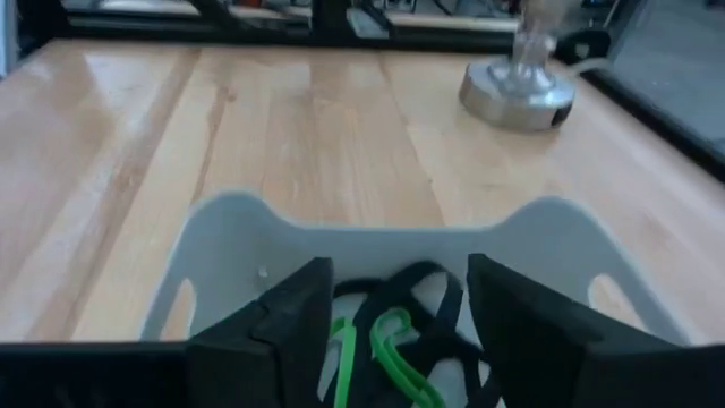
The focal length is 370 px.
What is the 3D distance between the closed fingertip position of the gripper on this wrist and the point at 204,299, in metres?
0.102

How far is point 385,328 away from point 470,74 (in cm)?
32.9

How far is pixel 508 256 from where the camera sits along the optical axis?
8.36 inches

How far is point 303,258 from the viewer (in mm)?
203

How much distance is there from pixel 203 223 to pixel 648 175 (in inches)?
15.89

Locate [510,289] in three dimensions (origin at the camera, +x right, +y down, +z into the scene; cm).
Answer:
(3.1, 1.8, 7.8)

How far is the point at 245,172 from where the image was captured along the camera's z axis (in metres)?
0.304

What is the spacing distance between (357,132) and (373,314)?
209 mm

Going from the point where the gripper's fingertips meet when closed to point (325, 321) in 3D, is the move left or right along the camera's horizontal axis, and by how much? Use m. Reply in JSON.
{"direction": "left", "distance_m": 0.020}

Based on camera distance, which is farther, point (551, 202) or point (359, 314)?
point (359, 314)

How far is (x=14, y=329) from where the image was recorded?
0.193m

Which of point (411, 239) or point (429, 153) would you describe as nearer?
point (411, 239)

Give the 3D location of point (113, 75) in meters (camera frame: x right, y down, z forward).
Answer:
(-0.278, -0.145, 0.404)

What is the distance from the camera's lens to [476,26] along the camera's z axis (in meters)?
0.594

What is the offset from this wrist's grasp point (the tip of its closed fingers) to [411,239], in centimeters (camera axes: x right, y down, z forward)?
(1.6, 0.0, 9.2)

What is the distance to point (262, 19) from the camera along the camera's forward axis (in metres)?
0.518

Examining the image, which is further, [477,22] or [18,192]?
[477,22]

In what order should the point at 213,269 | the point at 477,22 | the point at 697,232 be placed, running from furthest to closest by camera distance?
the point at 477,22 → the point at 697,232 → the point at 213,269

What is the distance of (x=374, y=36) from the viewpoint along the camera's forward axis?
518 mm

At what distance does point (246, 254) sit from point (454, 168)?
0.213 meters

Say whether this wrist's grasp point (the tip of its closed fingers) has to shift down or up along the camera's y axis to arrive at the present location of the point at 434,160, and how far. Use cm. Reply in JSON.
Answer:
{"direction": "up", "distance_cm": 6.1}

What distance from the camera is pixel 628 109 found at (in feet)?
1.491

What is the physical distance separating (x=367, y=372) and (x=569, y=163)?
295 millimetres

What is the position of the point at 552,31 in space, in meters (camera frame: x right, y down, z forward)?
(0.196, -0.181, 0.378)

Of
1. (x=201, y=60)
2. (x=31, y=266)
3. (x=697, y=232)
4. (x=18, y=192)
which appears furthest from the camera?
(x=201, y=60)

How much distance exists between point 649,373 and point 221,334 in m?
0.062

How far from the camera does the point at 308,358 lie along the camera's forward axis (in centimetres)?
7.8
